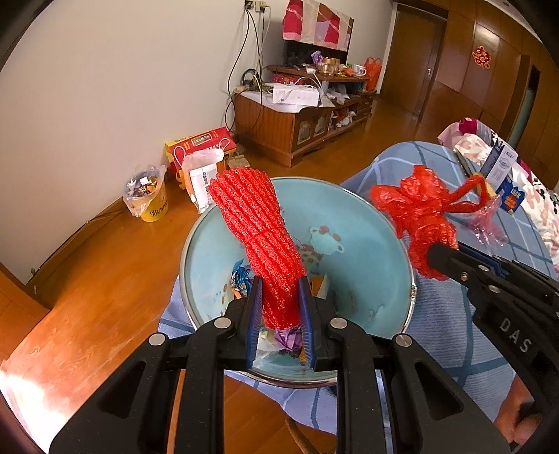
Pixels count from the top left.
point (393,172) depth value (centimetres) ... 27.7
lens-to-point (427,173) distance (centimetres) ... 13.3
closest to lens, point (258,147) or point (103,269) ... point (103,269)
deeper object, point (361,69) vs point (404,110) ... point (404,110)
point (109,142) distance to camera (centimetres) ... 72.8
